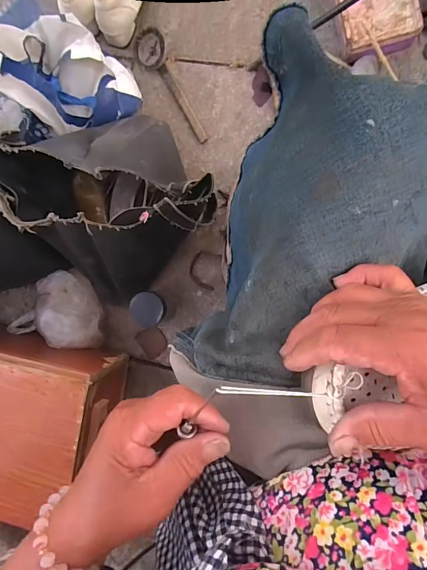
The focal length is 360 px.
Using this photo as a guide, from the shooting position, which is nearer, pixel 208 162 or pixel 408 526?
pixel 408 526

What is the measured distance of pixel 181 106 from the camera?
68.7cm

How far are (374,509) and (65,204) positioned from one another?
63.1 centimetres

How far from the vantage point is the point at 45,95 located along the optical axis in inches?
22.31

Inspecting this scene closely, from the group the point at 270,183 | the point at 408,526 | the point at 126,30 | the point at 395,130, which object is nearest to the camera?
the point at 408,526

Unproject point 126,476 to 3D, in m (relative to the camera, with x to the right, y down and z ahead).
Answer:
(-0.049, 0.108, 0.202)

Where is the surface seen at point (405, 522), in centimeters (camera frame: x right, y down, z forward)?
(10.2, 12.6, 19.1)

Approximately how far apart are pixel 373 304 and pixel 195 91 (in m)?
0.628

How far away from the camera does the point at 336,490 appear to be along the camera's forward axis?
21.3 cm

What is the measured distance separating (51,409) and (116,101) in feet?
1.743

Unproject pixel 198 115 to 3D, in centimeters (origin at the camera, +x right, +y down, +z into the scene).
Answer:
(-2.8, -32.3, 68.3)

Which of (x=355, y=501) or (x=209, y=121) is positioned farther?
(x=209, y=121)

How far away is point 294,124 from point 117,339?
0.563m

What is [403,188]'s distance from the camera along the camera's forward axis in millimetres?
235

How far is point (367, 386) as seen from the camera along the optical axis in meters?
0.227

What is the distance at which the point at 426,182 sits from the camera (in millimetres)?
244

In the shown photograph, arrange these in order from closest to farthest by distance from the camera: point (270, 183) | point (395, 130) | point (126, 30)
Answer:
1. point (395, 130)
2. point (270, 183)
3. point (126, 30)

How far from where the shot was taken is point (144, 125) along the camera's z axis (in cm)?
62.8

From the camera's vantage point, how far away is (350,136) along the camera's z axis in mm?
226

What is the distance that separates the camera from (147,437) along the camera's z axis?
21.1 cm

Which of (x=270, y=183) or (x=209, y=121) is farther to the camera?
(x=209, y=121)

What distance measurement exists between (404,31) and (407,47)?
0.162ft

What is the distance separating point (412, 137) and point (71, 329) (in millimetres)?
577
